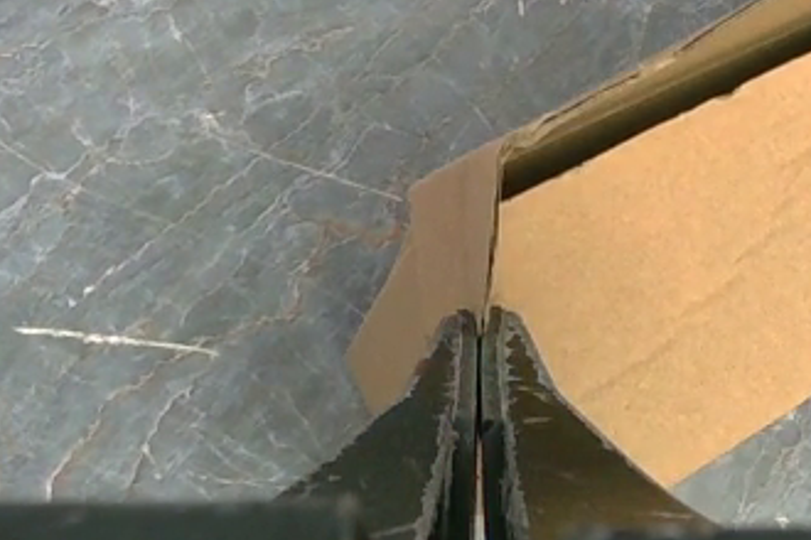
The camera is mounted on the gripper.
How far are the tips of the gripper jaws from the box at pixel (733, 222)? Answer in a sentence. Measured from the fingertips, the box at pixel (733, 222) is 2.3 inches away.
